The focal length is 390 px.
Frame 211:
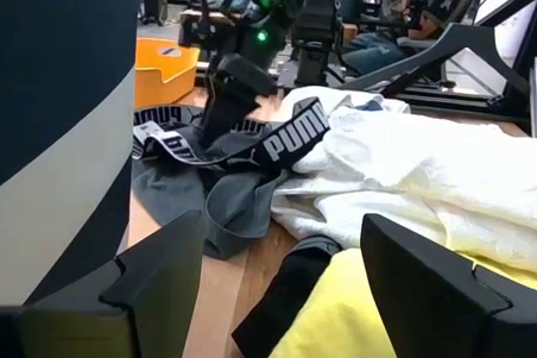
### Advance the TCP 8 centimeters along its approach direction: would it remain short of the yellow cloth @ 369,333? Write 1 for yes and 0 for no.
0

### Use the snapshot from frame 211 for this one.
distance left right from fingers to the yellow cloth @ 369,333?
5.1 centimeters to the right

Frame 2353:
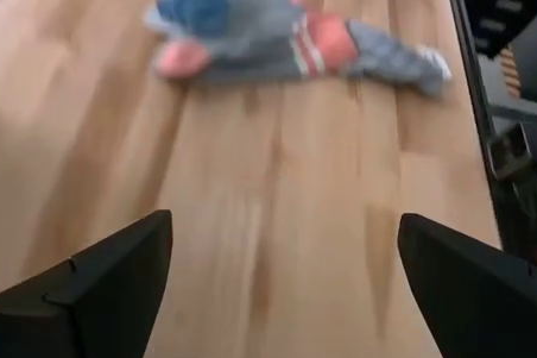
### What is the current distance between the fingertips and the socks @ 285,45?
approximately 37.8 centimeters

